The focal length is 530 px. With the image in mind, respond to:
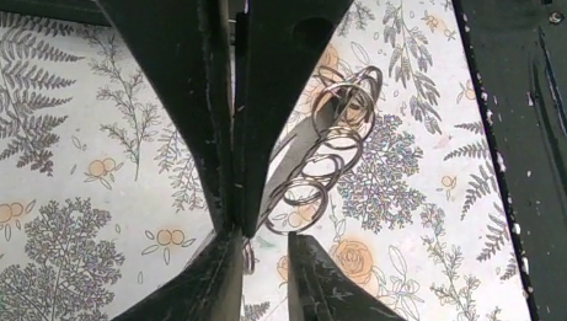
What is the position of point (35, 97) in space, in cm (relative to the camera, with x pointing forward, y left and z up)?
(33.6, 15.9, 4.0)

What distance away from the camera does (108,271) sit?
0.309m

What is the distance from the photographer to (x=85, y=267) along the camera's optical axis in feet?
1.008

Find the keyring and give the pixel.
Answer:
(332, 140)

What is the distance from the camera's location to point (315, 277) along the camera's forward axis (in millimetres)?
106

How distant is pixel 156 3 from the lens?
0.086m

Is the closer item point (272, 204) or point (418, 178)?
point (272, 204)

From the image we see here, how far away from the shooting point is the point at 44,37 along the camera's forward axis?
351mm

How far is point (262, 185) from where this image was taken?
133mm

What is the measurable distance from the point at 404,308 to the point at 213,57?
274 millimetres

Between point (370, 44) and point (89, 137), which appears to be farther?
point (370, 44)

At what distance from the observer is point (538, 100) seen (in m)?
0.404

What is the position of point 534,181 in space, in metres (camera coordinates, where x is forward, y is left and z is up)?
(0.379, -0.179, -0.015)

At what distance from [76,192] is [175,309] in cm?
25.7

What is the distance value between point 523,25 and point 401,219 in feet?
0.643

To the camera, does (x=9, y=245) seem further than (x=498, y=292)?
No

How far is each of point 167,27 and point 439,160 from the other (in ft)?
1.016

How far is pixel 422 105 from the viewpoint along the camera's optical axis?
385mm
